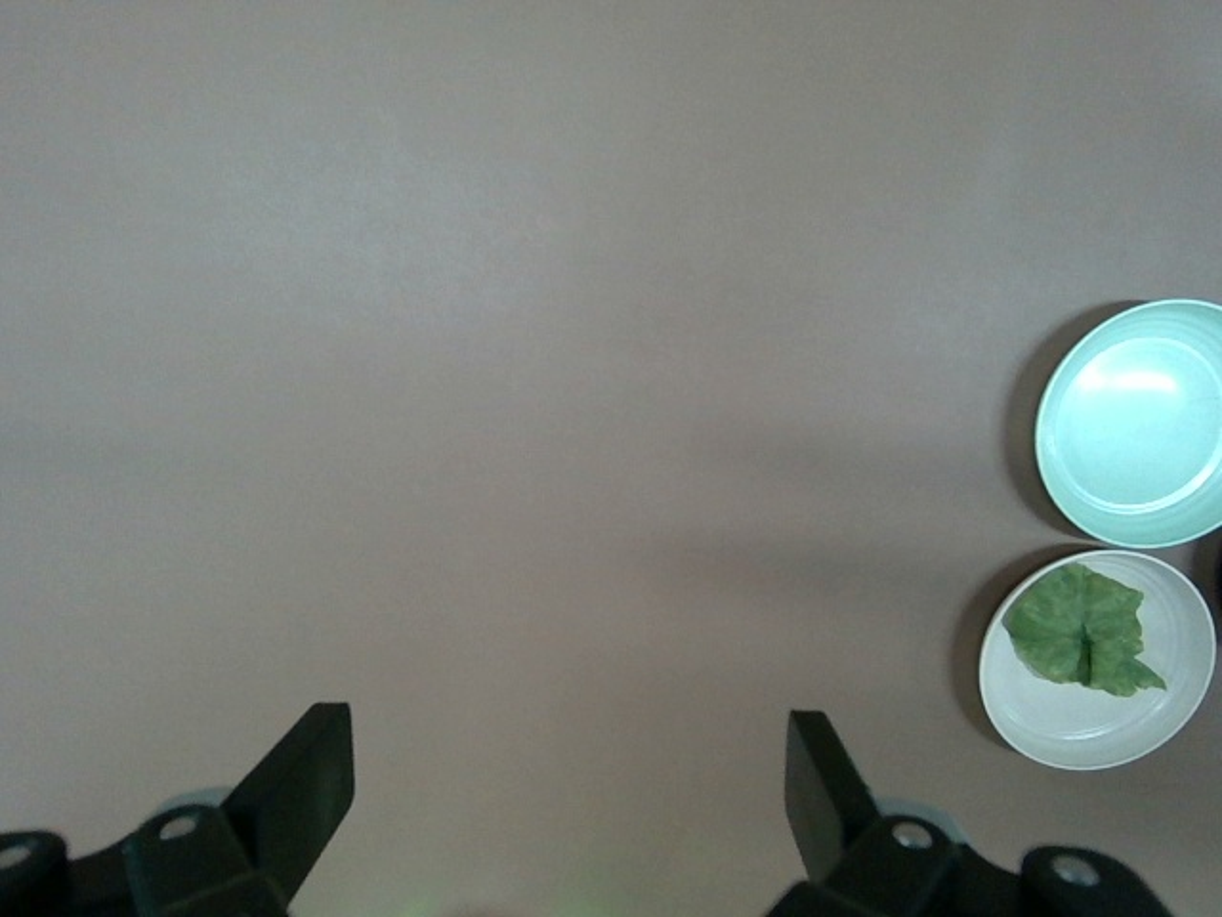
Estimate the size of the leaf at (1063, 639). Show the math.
True span: about 10.2 cm
Edges: (1015, 652), (1138, 620)
Span in pixels = sqrt((1138 - 1015)^2 + (652 - 620)^2) = 127 px
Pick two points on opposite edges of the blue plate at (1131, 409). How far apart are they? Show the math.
True span: about 18.7 cm
Edges: (1128, 312), (1128, 545)
Span in pixels = 545 - 312 = 233 px
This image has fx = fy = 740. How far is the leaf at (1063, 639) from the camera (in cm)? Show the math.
Depth = focal length * true span / span in pixels = 740 * 10.2 / 127 = 59.4 cm
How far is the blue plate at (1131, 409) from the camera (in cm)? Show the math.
Depth = focal length * true span / span in pixels = 740 * 18.7 / 233 = 59.4 cm
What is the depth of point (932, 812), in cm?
66.5
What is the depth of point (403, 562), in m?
0.621
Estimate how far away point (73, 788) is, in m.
0.657
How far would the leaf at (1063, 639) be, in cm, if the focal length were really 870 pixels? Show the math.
Depth = focal length * true span / span in pixels = 870 * 10.2 / 127 = 69.9 cm
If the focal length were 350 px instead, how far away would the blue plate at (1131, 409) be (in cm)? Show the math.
Depth = focal length * true span / span in pixels = 350 * 18.7 / 233 = 28.1 cm
